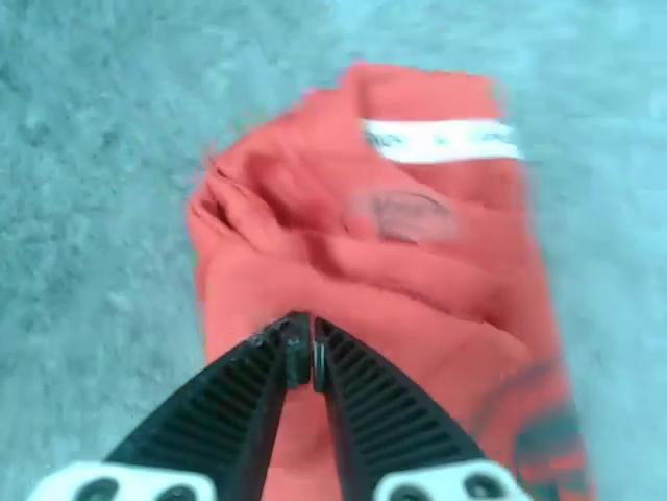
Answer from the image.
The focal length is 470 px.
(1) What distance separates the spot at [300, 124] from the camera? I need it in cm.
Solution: 12 centimetres.
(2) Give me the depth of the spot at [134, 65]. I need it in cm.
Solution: 14 centimetres.
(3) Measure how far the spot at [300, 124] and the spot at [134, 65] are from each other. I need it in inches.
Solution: 2 inches.
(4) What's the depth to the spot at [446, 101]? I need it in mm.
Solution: 136 millimetres.
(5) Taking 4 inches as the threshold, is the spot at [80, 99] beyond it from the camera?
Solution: Yes.
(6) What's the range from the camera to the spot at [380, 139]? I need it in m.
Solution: 0.13 metres.
